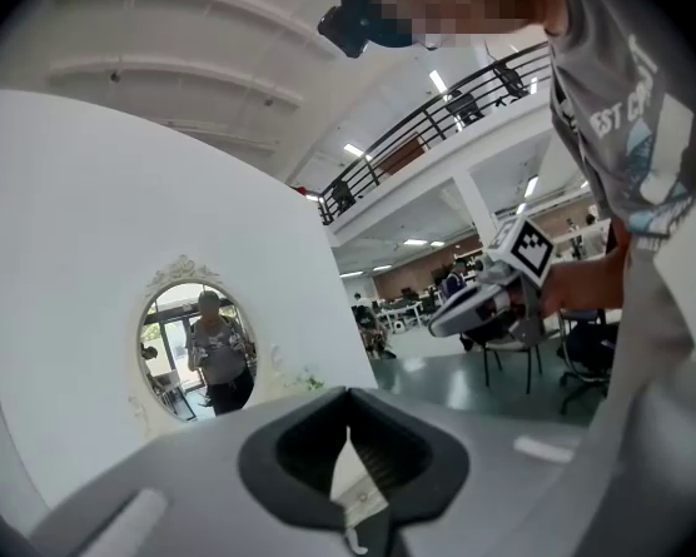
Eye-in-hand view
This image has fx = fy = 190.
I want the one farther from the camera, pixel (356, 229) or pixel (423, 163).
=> Pixel (356, 229).
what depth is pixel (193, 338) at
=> 57cm.
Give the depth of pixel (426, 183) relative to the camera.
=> 258cm.
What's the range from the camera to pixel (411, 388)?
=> 223cm.
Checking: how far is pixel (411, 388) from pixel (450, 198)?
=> 309cm.
